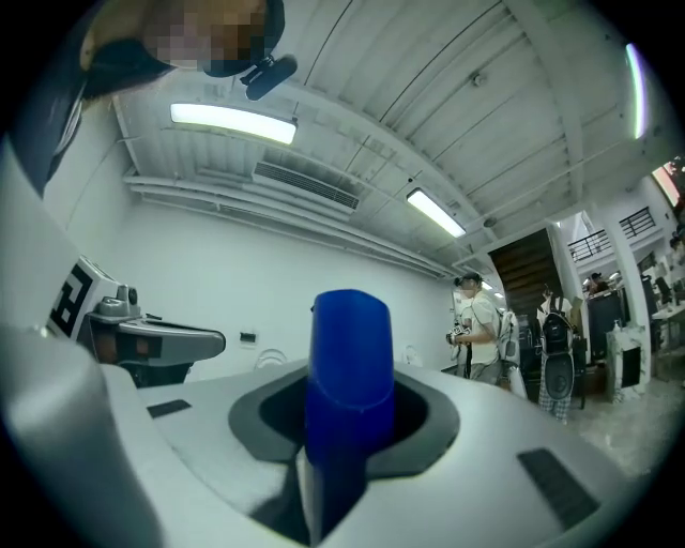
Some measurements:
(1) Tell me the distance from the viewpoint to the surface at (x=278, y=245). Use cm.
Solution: Somewhere near 220.4 cm.
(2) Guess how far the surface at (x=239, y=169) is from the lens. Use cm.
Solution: It's about 157.1 cm away.
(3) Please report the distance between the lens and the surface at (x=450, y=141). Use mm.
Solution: 1202 mm from the camera.
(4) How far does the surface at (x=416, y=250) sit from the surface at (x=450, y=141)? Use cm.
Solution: 231.5 cm
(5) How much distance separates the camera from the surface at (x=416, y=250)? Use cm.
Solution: It's about 331.2 cm away.
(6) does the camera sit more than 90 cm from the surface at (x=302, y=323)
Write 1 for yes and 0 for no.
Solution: 1
